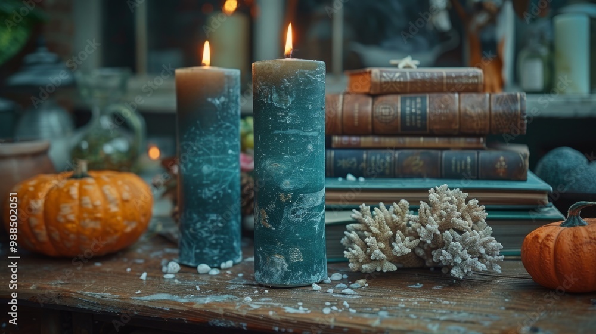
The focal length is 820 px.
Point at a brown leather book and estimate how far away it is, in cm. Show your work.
Pixel: (427, 114)
Opposite edges: (327, 114), (524, 114)
Size in the image = 524 - 327 = 197 px
Actual size ≈ 21.4 cm
Distance from the camera = focal length * actual size / size in the image = 820 * 21.4 / 197 = 89.1 cm
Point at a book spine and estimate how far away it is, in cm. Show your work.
Pixel: (428, 164)
Opposite edges: (328, 163), (526, 164)
Size in the image = sqrt((526 - 328)^2 + (164 - 163)^2) = 198 px
Actual size ≈ 21.7 cm
Distance from the camera = focal length * actual size / size in the image = 820 * 21.7 / 198 = 89.9 cm
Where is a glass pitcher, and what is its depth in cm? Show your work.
Pixel: (108, 121)
Opposite edges: (102, 68), (114, 169)
Size in the image = sqrt((114 - 102)^2 + (169 - 68)^2) = 102 px
Actual size ≈ 15.8 cm
Distance from the camera = focal length * actual size / size in the image = 820 * 15.8 / 102 = 127.0 cm
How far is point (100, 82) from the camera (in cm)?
127.1
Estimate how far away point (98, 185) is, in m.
0.907
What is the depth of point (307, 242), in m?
0.790
